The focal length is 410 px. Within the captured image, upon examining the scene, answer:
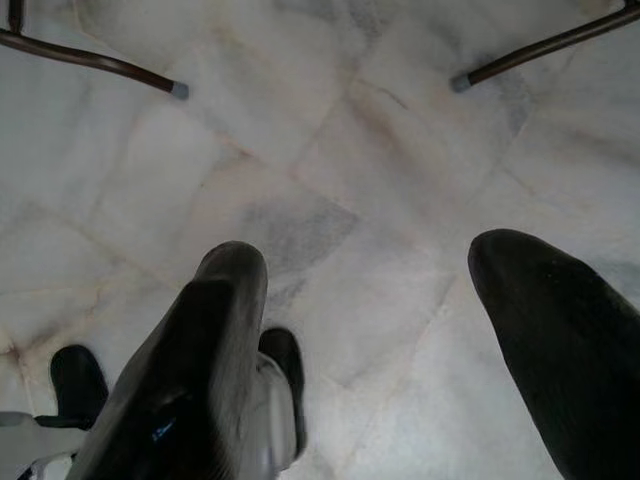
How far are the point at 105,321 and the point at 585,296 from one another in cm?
68.7

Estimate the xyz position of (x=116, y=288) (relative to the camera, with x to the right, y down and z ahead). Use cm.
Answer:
(-31.9, 8.3, 63.3)

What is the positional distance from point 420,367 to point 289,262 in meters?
0.258

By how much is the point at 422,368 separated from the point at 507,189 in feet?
1.021

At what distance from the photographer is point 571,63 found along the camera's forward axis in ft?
2.176

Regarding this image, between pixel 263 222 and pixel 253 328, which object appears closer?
pixel 253 328

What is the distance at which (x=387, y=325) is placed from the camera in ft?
2.050

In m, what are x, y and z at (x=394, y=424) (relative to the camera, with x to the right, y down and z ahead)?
(0.112, 0.286, 0.612)

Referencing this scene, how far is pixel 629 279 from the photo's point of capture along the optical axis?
0.628 m

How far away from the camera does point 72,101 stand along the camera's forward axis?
2.173ft

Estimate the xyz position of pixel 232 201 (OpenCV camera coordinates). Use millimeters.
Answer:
(-140, -54, 645)

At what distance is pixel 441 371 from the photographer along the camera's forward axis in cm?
61.8

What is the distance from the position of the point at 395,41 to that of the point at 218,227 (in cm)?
42.2

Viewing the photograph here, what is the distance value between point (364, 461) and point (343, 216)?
1.224 feet

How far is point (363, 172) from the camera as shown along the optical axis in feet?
2.126

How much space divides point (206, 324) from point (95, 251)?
668mm

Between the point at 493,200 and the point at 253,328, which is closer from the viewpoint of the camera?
the point at 253,328

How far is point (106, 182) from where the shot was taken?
2.132 ft

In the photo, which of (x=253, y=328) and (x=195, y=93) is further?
(x=195, y=93)

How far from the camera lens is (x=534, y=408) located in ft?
0.250

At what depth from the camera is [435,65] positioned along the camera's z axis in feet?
2.178
